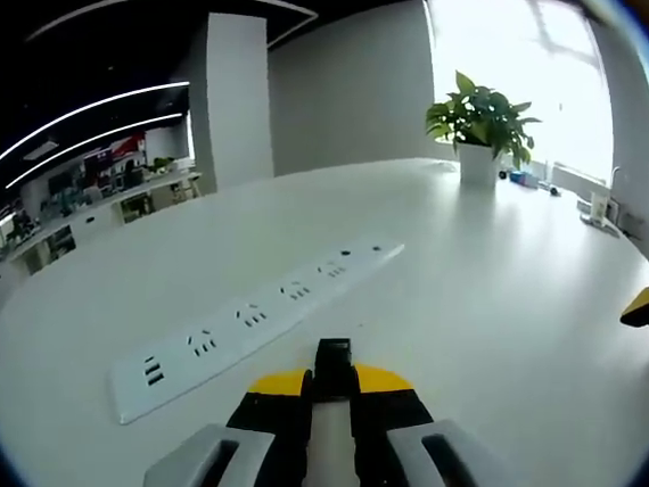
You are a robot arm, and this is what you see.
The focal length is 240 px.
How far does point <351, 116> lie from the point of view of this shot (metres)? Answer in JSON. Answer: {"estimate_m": 2.3}
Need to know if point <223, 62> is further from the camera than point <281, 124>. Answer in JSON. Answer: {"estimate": false}
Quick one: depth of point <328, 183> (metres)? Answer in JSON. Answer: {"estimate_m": 0.6}
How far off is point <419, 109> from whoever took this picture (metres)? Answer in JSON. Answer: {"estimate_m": 1.9}
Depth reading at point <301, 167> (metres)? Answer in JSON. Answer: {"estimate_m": 3.1}
